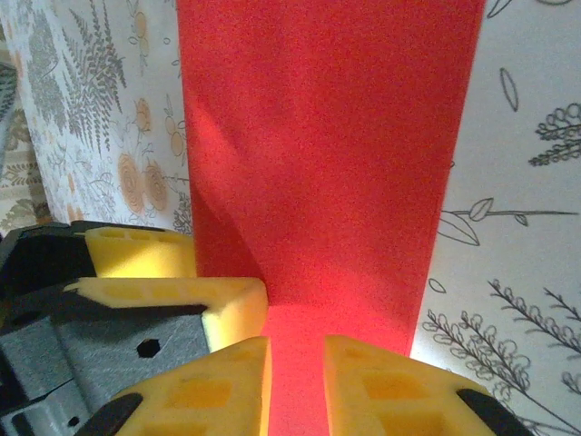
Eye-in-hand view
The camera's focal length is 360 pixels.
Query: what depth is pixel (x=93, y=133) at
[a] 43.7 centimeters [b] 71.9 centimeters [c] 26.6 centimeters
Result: c
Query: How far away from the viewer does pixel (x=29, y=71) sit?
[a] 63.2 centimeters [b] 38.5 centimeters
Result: b
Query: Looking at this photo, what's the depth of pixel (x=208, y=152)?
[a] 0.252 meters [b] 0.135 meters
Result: b
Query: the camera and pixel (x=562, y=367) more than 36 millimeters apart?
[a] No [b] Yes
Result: b
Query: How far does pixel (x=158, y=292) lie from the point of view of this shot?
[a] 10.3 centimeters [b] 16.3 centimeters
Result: a
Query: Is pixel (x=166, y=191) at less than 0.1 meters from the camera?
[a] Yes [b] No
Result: b
